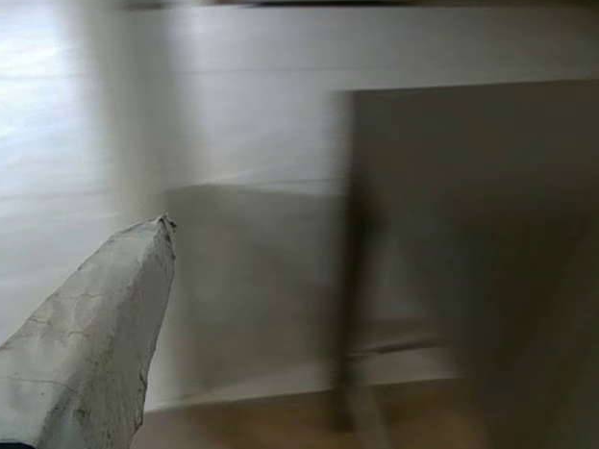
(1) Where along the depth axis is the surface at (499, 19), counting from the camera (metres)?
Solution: 2.31 m
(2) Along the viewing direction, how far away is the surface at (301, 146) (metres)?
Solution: 1.59 m
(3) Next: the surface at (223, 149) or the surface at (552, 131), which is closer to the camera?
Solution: the surface at (552, 131)
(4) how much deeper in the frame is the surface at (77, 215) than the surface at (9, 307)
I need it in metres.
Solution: 0.21 m
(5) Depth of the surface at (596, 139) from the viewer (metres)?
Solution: 0.54 m
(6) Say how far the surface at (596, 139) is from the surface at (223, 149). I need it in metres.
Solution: 1.13 m
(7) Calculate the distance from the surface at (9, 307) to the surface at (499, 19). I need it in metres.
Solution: 1.93 m
